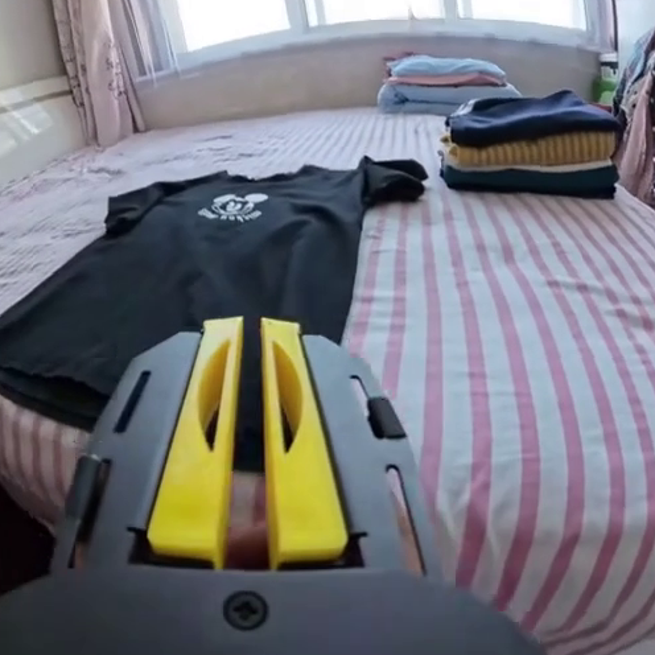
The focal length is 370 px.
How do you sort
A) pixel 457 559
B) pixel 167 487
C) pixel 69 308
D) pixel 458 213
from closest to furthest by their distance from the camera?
pixel 167 487 < pixel 457 559 < pixel 69 308 < pixel 458 213

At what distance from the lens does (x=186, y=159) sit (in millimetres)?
1089

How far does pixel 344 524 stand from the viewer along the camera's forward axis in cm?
6.4

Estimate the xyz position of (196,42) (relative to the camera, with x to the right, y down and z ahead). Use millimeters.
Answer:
(-709, -1734, 1760)

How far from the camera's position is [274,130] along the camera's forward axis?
1284mm

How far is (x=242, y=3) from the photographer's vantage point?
5.212 ft

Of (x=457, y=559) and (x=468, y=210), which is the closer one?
(x=457, y=559)

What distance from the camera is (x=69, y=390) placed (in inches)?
11.45

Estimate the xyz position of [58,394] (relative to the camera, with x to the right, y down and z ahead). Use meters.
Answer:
(-0.253, 0.065, 0.288)

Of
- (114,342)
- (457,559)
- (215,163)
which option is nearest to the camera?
(457,559)

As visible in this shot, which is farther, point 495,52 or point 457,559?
point 495,52

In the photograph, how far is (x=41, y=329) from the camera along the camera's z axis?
1.220ft

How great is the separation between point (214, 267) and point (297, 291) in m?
0.134

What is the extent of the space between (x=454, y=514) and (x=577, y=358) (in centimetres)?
18.1

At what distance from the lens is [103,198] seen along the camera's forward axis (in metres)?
0.858

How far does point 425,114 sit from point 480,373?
133.7 centimetres

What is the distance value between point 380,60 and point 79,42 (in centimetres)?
164.1

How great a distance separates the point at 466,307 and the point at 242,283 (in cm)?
24.8

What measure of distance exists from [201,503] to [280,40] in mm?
2188

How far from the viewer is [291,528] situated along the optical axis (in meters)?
0.062

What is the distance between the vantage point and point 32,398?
28.5 cm

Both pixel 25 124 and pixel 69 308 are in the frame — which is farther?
pixel 25 124

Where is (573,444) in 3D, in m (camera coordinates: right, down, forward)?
(0.179, 0.080, 0.231)
